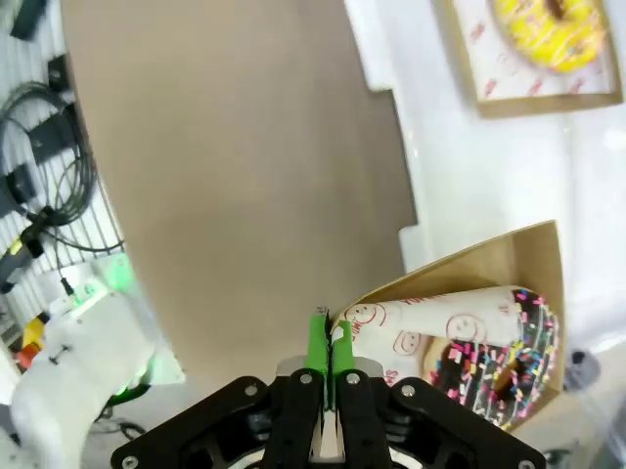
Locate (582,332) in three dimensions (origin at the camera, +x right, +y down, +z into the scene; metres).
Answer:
(0.281, 0.094, 0.287)

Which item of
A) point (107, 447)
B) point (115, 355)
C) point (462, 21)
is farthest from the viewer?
point (107, 447)

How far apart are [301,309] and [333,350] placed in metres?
0.19

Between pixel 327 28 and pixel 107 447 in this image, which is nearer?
pixel 327 28

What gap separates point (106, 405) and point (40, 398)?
0.447ft

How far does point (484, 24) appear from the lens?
204mm

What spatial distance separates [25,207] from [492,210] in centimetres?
64.1

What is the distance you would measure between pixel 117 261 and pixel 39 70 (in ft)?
1.09

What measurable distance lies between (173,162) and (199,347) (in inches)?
7.21

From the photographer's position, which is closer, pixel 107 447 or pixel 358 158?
pixel 358 158

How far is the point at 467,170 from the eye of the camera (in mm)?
247

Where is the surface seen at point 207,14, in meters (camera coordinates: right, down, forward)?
(-0.081, -0.175, 0.224)

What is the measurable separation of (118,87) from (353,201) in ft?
0.72

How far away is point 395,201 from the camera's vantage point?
268 millimetres

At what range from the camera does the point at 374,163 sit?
25.8 cm

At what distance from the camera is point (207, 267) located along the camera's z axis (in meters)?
0.30

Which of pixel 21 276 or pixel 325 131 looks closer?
pixel 325 131

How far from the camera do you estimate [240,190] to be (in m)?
0.28

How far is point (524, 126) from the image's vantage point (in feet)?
0.75

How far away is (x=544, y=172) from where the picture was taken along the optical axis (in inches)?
9.48

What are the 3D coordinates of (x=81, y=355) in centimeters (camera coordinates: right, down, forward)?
(-29.3, 14.1, 36.5)

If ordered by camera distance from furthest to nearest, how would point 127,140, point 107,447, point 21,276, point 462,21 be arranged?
1. point 107,447
2. point 21,276
3. point 127,140
4. point 462,21

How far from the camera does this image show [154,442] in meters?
0.08
